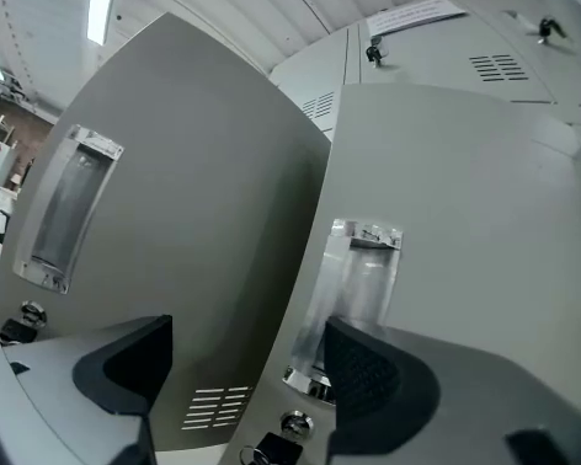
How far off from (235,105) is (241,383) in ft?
0.88

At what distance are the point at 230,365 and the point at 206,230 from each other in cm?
13.0

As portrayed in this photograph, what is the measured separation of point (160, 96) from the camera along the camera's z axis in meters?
0.09

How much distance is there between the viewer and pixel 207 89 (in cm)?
11.7

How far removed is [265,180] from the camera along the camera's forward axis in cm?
16.4

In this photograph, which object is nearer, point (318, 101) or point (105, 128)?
point (105, 128)

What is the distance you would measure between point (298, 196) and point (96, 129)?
0.601ft

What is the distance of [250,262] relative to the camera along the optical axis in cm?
15.7

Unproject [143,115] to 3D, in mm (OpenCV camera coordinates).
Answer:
(-94, -80, 86)

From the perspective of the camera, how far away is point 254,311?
6.39 inches

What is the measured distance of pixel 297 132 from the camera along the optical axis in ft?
0.64

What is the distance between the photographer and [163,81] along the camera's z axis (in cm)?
9.1

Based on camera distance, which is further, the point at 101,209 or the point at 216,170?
the point at 216,170

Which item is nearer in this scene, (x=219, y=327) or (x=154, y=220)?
(x=154, y=220)

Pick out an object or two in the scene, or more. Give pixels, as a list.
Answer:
- key (267, 454)
- handle (355, 278)

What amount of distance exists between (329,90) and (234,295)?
14.55 inches

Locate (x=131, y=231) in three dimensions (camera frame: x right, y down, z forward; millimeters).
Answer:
(-97, 0, 88)

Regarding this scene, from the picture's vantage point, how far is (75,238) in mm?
63
